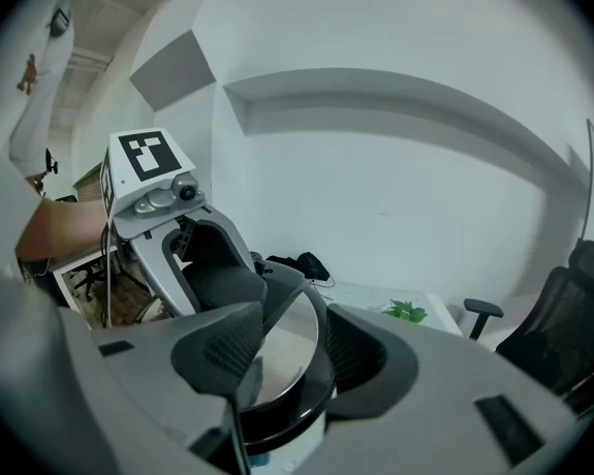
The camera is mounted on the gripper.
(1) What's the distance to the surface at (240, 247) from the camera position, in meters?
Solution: Maybe 0.175 meters.
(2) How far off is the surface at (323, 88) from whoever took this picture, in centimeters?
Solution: Around 40.4 centimeters.
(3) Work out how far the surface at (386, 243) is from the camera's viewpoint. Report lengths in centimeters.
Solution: 56.3 centimeters from the camera.
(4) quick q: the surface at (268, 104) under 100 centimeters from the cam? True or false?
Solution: True
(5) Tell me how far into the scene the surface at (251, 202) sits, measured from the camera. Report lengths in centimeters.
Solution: 64.9 centimeters.
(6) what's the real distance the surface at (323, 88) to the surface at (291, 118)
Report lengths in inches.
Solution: Somewhere around 6.4 inches.
